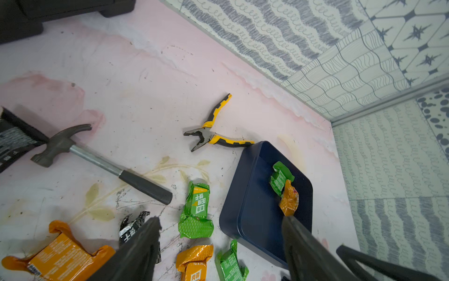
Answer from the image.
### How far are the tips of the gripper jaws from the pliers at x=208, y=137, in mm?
227 millimeters.

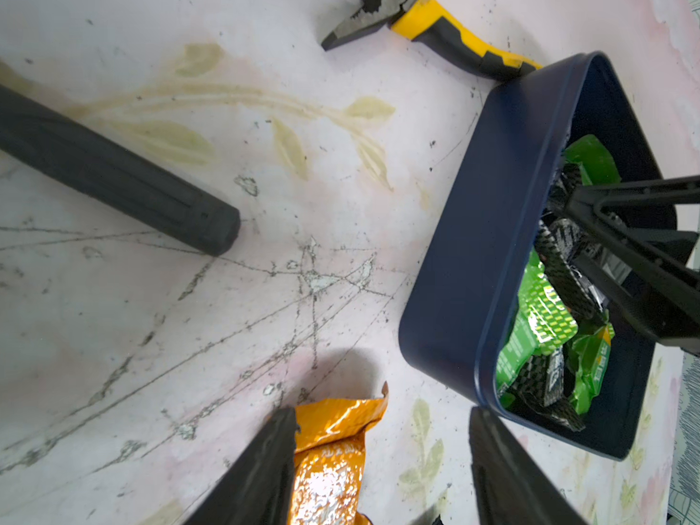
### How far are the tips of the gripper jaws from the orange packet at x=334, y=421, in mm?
48 millimeters.

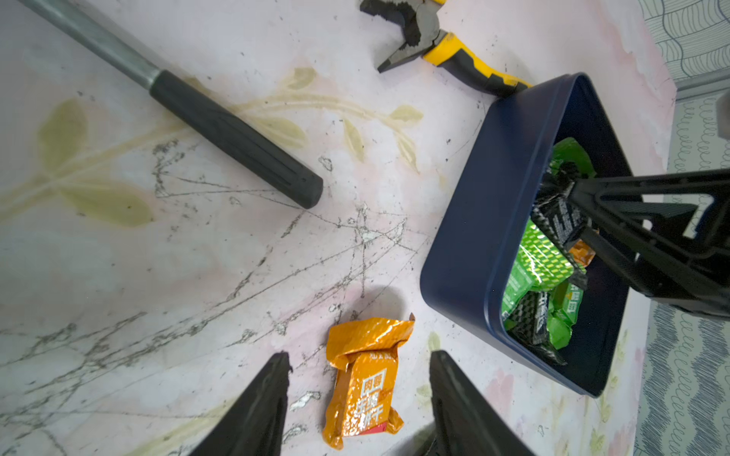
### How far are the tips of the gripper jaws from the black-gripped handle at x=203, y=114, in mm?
115 millimeters.

